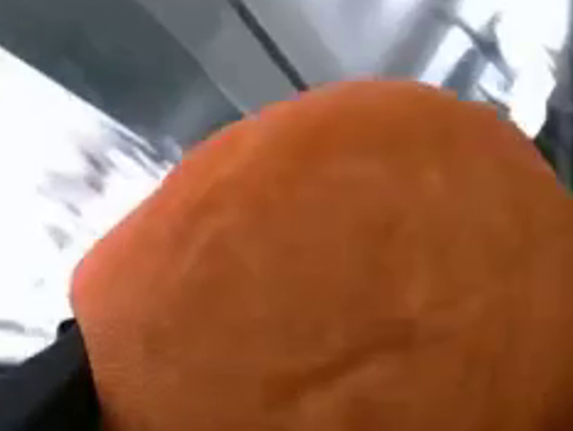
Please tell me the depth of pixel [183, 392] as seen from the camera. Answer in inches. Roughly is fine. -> Roughly 3 inches.
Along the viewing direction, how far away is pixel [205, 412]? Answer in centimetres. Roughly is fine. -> 9 centimetres.
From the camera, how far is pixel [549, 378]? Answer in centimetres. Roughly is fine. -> Roughly 9 centimetres from the viewpoint.
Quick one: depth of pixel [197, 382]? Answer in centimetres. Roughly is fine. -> Somewhere near 9 centimetres.
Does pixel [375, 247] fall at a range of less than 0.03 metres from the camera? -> No
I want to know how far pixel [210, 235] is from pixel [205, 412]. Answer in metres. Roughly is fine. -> 0.02 metres or so.
